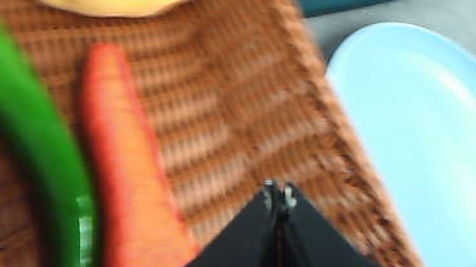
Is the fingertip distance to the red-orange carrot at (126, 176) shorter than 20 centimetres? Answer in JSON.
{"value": true}

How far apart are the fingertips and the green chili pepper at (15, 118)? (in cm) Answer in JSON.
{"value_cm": 15.6}

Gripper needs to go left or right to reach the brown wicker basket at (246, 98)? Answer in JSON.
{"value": "left"}

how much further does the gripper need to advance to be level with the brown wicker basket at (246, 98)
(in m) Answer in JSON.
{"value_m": 0.192}

